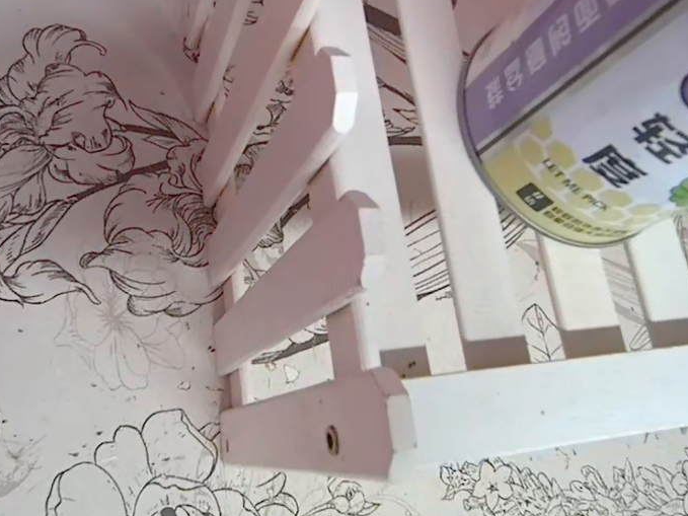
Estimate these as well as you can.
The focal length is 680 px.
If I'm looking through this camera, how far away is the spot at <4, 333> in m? 0.274 metres
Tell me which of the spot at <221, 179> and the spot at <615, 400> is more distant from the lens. the spot at <221, 179>
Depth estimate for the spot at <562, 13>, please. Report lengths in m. 0.168 metres
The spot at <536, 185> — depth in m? 0.196 metres
